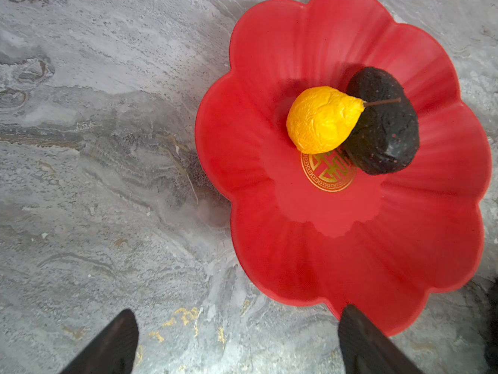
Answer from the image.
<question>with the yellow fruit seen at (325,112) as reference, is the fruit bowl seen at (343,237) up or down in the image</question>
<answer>down</answer>
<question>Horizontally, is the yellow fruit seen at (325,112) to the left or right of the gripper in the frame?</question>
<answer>right</answer>
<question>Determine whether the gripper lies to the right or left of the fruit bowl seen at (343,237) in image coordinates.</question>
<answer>left</answer>
